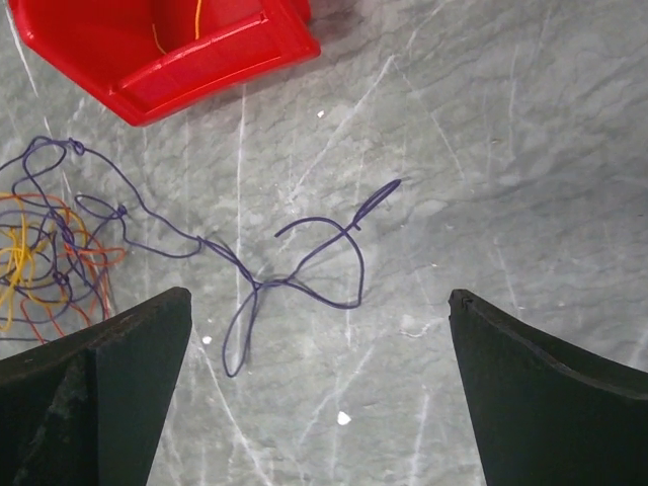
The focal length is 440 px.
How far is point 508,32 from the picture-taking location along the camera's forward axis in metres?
0.188

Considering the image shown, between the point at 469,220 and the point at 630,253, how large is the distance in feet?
0.230

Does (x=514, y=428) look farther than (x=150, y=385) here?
No

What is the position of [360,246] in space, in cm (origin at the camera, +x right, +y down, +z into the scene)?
(2.0, 0.2, 24.1)

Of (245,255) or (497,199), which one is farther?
(245,255)

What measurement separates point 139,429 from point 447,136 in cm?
17.4

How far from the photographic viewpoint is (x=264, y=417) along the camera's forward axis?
0.299m

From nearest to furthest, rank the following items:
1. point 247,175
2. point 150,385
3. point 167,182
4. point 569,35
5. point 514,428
point 514,428 < point 150,385 < point 569,35 < point 247,175 < point 167,182

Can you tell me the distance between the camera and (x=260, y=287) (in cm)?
27.3

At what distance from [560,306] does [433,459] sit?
0.117m

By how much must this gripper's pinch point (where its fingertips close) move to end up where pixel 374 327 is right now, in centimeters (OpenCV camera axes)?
(3.0, 3.0, 9.9)

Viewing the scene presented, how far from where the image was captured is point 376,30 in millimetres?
211

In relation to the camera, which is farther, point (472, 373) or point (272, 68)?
point (272, 68)

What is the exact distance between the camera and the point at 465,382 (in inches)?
5.12

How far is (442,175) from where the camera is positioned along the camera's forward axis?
0.702 feet

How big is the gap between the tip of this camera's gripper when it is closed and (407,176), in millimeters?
99

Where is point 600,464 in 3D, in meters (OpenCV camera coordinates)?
(0.041, 0.032, 0.063)

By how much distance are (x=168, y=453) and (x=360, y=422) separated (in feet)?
0.581

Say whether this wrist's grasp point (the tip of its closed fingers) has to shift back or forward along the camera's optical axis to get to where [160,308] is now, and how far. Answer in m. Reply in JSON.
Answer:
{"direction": "back", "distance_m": 0.026}

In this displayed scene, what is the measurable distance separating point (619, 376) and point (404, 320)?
168 mm

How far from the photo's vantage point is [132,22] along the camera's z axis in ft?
0.797

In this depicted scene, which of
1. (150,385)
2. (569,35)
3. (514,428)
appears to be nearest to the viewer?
(514,428)

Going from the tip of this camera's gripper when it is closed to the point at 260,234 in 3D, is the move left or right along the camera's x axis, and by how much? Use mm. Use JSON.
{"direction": "left", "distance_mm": 36}

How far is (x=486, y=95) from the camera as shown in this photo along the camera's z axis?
198 mm

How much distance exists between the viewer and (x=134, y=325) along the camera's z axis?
108 mm

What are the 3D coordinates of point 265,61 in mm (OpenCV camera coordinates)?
(-27, -85, 205)

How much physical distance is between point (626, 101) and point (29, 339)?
1.527ft
